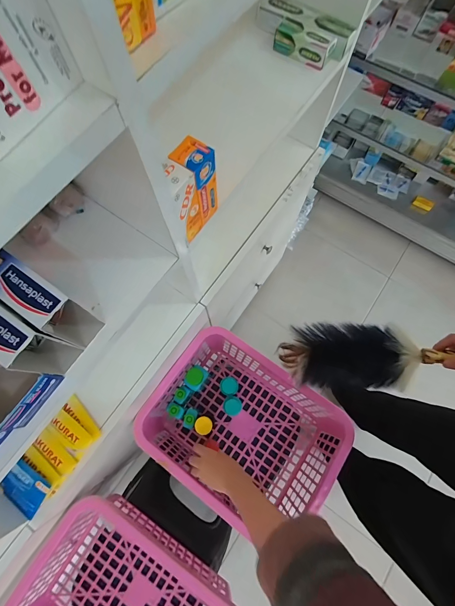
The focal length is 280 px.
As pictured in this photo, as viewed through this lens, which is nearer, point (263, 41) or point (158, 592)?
point (263, 41)

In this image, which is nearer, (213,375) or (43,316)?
(43,316)

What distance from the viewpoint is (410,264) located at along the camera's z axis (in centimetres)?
135.6

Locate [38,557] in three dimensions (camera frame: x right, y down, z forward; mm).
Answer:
(-386, 521, 569)

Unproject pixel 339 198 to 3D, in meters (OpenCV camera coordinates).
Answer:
(0.563, -0.526, 1.402)

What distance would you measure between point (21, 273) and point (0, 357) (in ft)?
0.270

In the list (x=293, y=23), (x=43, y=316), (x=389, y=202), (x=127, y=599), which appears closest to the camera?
(x=43, y=316)

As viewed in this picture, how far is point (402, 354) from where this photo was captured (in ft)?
1.329

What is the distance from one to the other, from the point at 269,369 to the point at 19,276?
519 millimetres

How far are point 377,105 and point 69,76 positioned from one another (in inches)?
63.12

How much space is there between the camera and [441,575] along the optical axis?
521 millimetres

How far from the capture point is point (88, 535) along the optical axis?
0.665 metres

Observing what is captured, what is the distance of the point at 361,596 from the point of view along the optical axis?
270 millimetres

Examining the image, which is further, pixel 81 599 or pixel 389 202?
pixel 389 202

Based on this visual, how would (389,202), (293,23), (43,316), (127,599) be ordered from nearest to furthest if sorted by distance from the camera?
(43,316), (293,23), (127,599), (389,202)

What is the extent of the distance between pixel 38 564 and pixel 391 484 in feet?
2.675

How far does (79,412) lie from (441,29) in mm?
1527

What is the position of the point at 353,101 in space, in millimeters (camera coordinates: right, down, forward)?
(591, -949, 1307)

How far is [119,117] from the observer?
18.4 centimetres

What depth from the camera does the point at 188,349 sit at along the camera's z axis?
672 millimetres

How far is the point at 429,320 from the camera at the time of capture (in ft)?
4.341

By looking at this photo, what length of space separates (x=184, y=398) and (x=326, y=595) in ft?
1.560

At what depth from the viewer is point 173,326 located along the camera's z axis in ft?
1.909
